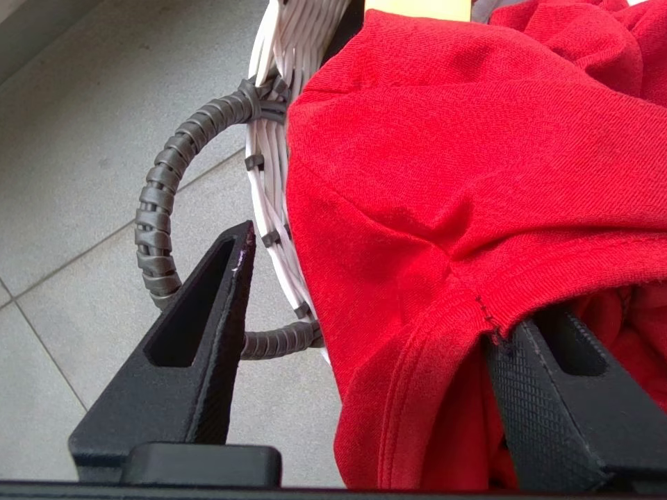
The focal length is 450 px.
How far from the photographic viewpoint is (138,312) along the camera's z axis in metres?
0.667

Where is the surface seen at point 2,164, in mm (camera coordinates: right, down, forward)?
(-480, -125, 645)

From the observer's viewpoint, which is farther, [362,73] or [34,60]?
[34,60]

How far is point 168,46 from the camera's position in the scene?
22.86 inches

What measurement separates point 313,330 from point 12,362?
71.7cm

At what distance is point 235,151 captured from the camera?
0.603 meters

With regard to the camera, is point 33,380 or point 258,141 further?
point 33,380

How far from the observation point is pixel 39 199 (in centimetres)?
65.1

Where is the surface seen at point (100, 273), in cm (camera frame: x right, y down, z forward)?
(-34.6, 3.6, 66.4)

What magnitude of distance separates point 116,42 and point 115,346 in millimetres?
433

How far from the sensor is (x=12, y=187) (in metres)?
0.652

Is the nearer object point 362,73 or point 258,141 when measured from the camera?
point 362,73

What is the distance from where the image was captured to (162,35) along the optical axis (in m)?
0.578

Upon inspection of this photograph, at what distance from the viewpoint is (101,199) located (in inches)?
25.13

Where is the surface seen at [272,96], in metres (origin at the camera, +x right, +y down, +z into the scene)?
(-0.031, -0.078, 0.232)

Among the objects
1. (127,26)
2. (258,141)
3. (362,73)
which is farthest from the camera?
(127,26)

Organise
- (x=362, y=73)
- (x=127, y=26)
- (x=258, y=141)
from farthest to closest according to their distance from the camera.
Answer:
(x=127, y=26)
(x=258, y=141)
(x=362, y=73)

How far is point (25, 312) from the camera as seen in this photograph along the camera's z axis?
69.4cm

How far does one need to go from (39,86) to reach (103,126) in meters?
0.103

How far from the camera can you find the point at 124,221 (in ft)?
2.089

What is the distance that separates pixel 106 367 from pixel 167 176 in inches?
25.05

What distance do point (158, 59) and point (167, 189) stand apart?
500mm

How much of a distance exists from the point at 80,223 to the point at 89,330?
0.547 ft
